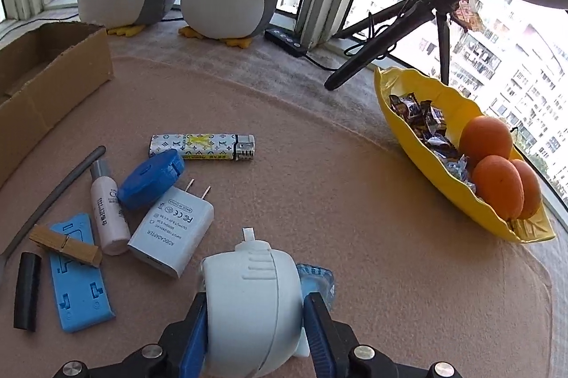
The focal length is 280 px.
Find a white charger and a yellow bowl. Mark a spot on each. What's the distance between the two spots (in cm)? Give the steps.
White charger: pixel (171, 231), depth ≈ 15.1 cm
Yellow bowl: pixel (411, 138), depth ≈ 19.2 cm
Gap across the image ≈ 19.1 cm
Depth gap = 19.2 - 15.1 = 4.1 cm
Distance = √(gap across the image² + depth gap²) = √(19.1² + 4.1²) = 19.5 cm
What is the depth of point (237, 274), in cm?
10.9
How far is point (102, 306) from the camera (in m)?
0.138
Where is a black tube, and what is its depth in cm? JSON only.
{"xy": [26, 297], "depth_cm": 12.4}
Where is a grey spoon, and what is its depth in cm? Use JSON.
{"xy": [34, 227], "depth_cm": 14.0}
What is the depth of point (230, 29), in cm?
27.4
